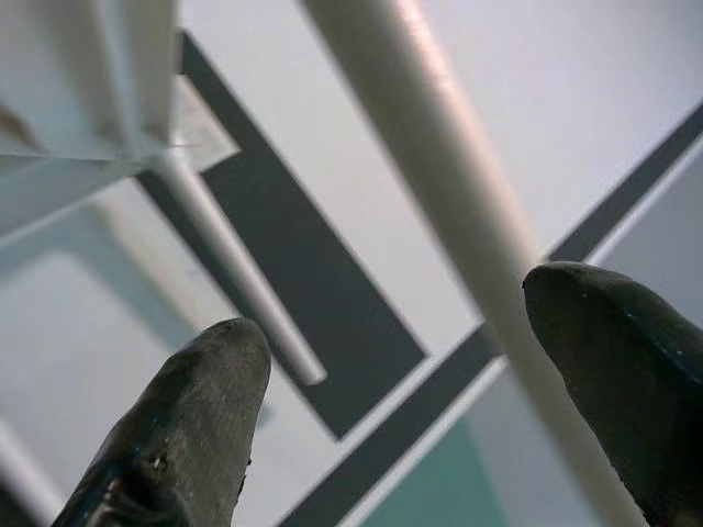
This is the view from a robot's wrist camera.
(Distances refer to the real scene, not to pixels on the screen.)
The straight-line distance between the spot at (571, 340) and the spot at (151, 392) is 7.5 cm.
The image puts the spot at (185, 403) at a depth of 6.5 cm.
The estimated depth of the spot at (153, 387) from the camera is 6.9 cm.
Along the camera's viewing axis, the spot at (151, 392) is 6.8 cm out.
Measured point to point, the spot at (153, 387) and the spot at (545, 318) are 7.7 cm apart.
